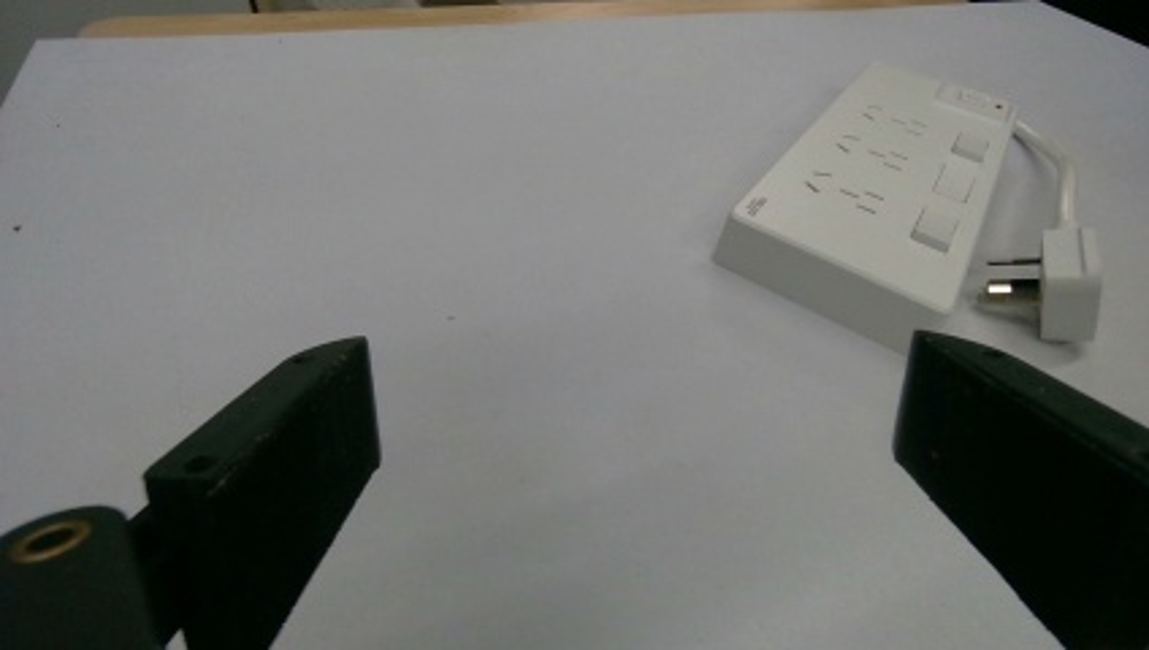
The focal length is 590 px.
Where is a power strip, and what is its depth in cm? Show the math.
Pixel: (852, 228)
Edges: (793, 150), (976, 238)
Apparent span = √((976 − 793)² + (238 − 150)²) = 203 px
Actual span ≈ 8.2 cm
Distance from the camera = focal length × actual span ÷ apparent span = 590 × 8.2 ÷ 203 = 23.8 cm
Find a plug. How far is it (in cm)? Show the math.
Pixel: (1063, 293)
Edges: (1040, 242), (1040, 337)
Apparent span = 337 − 242 = 95 px
Actual span ≈ 3.7 cm
Distance from the camera = focal length × actual span ÷ apparent span = 590 × 3.7 ÷ 95 = 23.0 cm
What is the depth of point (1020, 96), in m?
0.400
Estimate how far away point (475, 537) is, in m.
0.156
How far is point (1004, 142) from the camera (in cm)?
29.4
